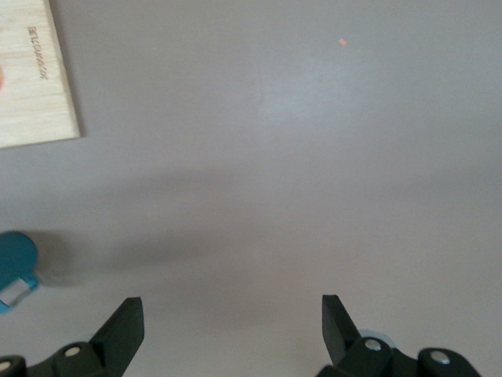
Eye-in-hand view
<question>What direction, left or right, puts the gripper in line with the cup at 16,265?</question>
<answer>left</answer>
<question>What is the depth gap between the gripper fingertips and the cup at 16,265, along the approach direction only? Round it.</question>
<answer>11 in</answer>
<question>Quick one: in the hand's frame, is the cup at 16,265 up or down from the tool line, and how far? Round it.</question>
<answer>down by 3 in</answer>
